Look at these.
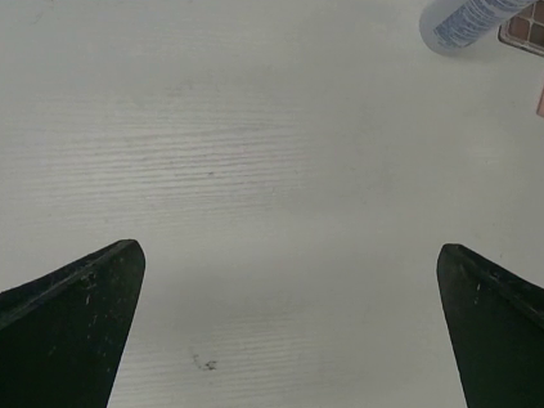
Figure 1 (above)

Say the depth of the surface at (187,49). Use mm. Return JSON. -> {"estimate_mm": 353}
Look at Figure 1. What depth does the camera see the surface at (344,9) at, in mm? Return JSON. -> {"estimate_mm": 369}
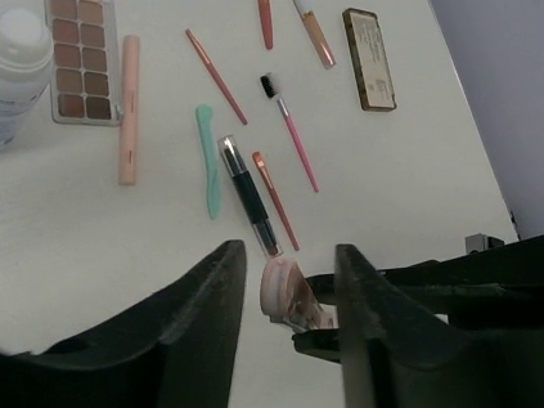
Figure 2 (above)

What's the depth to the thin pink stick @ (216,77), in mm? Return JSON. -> {"estimate_mm": 481}
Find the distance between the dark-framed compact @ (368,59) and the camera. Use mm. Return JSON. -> {"estimate_mm": 604}
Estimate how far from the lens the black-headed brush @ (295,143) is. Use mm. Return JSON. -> {"estimate_mm": 524}
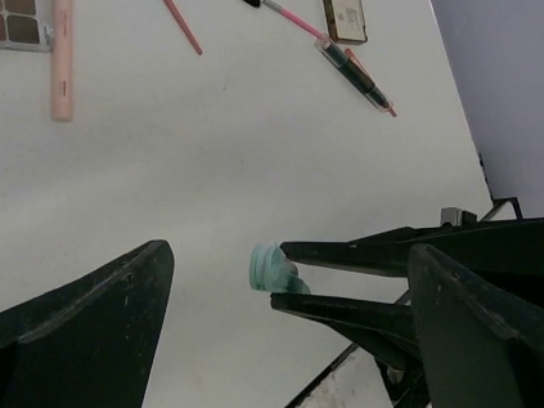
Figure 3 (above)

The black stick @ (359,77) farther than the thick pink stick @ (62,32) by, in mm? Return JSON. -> {"estimate_mm": 192}
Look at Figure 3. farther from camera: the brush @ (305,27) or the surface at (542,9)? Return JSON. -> {"estimate": "surface at (542,9)"}
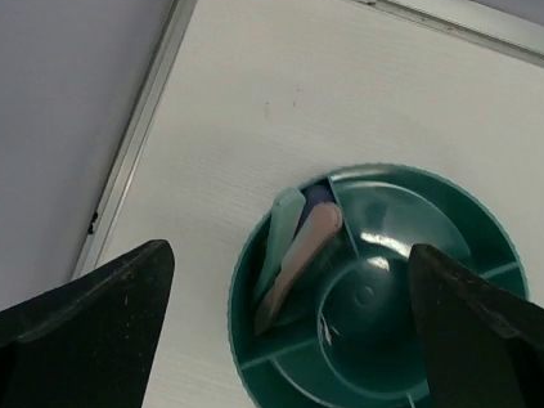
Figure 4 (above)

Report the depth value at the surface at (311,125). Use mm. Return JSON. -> {"estimate_mm": 348}
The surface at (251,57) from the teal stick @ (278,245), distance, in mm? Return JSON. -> {"estimate_mm": 156}
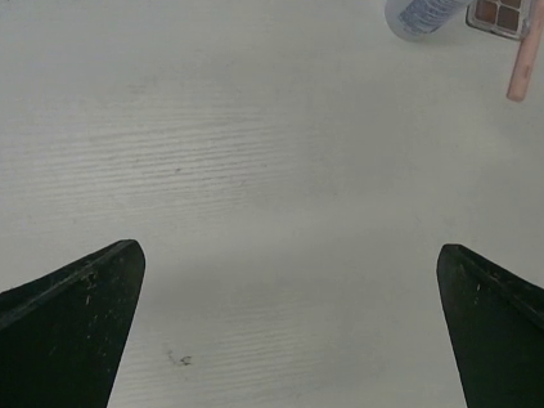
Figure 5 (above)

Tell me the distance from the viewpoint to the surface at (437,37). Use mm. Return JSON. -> {"estimate_mm": 382}
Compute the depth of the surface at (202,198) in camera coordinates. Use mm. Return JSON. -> {"estimate_mm": 354}
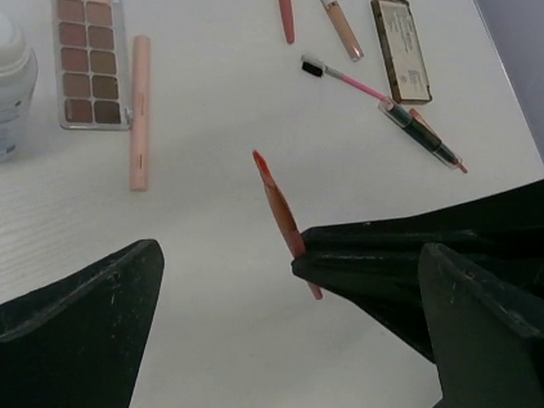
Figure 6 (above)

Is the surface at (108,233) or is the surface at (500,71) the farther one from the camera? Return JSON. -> {"estimate": "surface at (500,71)"}
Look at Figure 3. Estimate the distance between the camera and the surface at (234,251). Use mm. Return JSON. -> {"estimate_mm": 446}
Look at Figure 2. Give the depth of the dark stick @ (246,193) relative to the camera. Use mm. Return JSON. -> {"estimate_mm": 469}
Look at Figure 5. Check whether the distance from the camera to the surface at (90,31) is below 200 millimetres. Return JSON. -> {"estimate": false}
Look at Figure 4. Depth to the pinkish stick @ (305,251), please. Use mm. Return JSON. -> {"estimate_mm": 256}
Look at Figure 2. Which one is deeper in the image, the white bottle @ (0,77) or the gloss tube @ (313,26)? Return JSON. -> {"estimate": "gloss tube"}
